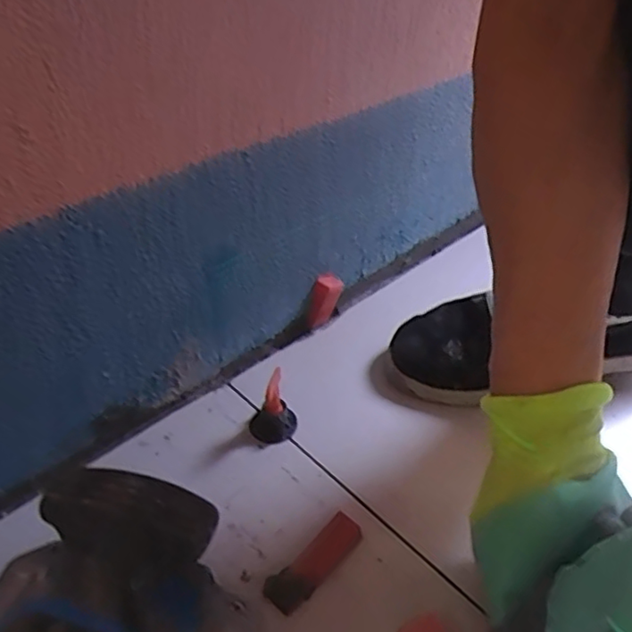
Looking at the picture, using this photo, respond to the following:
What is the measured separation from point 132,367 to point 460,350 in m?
0.242

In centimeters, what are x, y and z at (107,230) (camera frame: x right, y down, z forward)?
(-11.6, -4.8, 33.7)

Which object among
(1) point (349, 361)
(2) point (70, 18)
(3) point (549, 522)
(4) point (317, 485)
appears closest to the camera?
(2) point (70, 18)

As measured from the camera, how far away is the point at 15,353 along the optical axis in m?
0.330

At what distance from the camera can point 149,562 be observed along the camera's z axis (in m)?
0.245

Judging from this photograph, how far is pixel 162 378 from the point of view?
434mm

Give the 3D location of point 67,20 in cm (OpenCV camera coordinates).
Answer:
(-11.3, -13.4, 27.4)

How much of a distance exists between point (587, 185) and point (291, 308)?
26.4 cm

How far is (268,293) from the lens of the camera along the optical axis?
0.471 m

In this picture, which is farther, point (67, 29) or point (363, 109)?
point (363, 109)

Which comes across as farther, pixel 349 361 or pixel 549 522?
pixel 349 361

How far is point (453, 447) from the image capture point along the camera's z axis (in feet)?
1.399

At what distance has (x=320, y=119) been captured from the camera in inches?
16.58

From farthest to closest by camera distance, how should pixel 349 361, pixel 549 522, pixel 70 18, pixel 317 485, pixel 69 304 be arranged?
pixel 349 361, pixel 317 485, pixel 69 304, pixel 549 522, pixel 70 18

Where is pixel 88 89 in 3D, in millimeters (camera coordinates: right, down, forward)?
(-110, -110, 294)

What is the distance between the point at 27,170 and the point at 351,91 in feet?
0.771

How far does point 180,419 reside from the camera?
450mm

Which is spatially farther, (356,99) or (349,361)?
(349,361)

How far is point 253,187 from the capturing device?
0.405 meters

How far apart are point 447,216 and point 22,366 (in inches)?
17.02

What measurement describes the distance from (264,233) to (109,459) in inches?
7.59

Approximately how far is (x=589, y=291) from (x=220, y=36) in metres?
0.243

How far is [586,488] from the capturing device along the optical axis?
31.0 cm
